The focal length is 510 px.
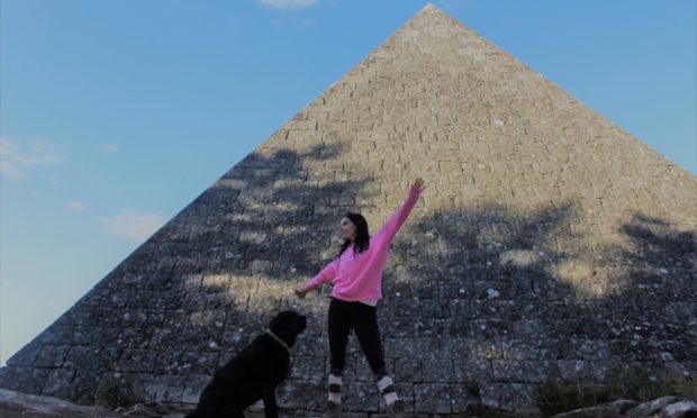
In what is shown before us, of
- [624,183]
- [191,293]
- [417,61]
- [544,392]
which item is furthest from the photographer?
[417,61]

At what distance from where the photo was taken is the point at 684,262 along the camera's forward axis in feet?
20.2

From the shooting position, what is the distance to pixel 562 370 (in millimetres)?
5152

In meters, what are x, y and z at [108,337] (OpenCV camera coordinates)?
(-2.58, 1.39, 5.45)

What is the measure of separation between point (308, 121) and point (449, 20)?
12.9ft

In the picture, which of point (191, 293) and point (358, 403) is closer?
point (358, 403)

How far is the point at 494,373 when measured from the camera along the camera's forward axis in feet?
16.8

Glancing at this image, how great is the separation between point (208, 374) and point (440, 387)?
234 cm

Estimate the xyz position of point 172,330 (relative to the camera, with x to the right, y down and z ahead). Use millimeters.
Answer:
(-1912, 1326, 5504)

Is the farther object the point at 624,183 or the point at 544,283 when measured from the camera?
the point at 624,183

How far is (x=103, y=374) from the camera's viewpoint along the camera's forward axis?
5.16 m

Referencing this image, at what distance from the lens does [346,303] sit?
399 cm

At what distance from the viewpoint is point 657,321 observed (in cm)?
561

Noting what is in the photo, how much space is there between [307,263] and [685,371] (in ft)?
13.5

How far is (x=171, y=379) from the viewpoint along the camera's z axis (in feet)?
16.8

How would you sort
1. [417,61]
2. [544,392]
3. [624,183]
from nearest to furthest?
1. [544,392]
2. [624,183]
3. [417,61]

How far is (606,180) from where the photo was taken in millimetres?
7168

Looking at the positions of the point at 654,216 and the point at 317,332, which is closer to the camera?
the point at 317,332

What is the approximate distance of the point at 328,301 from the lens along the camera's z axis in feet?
19.0

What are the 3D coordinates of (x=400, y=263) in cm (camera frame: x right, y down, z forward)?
(63, 66, 611)

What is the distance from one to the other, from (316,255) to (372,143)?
222 cm

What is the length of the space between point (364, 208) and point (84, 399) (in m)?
3.78

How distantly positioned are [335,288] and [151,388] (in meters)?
2.38
